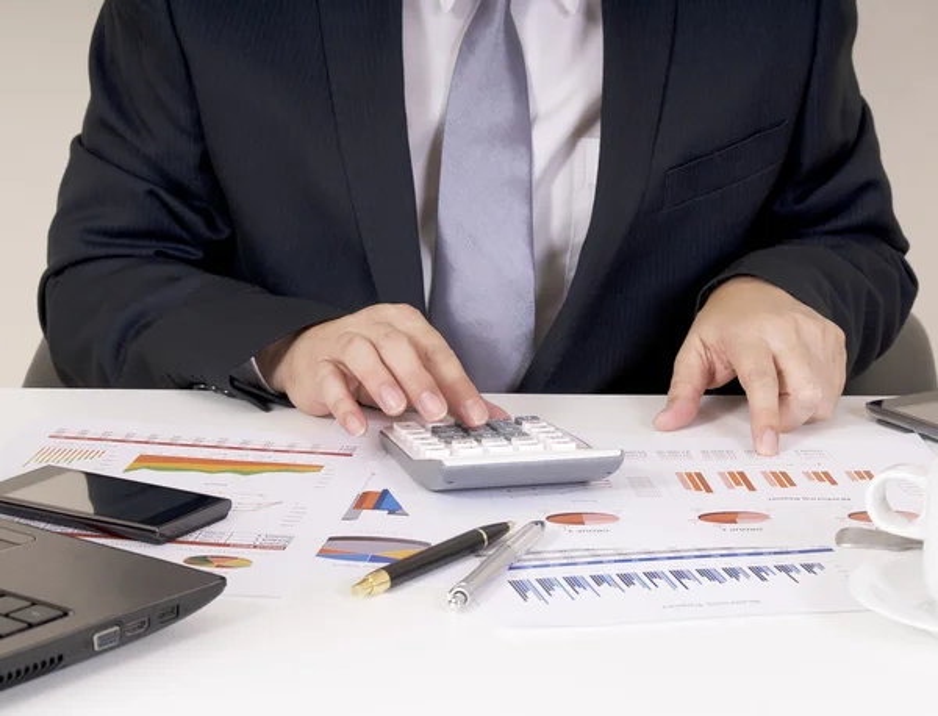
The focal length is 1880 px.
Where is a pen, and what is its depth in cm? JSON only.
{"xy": [430, 558], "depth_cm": 114.5}
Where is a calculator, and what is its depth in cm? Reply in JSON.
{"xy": [496, 454], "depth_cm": 128.0}
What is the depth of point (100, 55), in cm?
181.8
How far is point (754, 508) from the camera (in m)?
1.267
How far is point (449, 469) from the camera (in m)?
1.258
